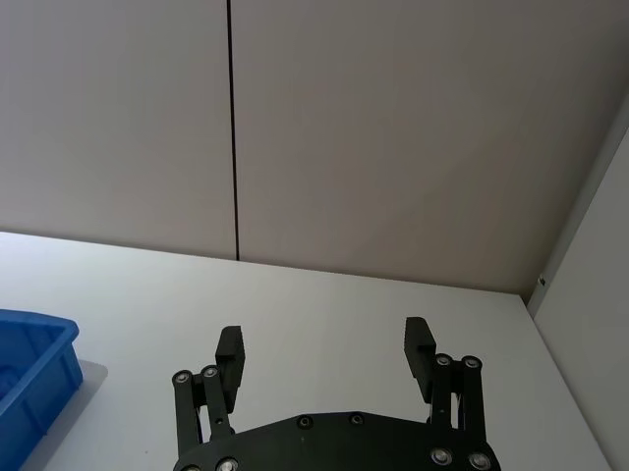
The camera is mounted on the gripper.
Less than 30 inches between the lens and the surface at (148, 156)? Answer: Yes
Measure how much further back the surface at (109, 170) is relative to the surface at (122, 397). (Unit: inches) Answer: 6.3 inches, approximately.
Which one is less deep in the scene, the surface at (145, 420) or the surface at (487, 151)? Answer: Should be the surface at (145, 420).
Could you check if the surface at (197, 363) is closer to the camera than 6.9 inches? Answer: No
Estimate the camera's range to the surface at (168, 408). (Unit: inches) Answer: Somewhere near 14.8 inches.
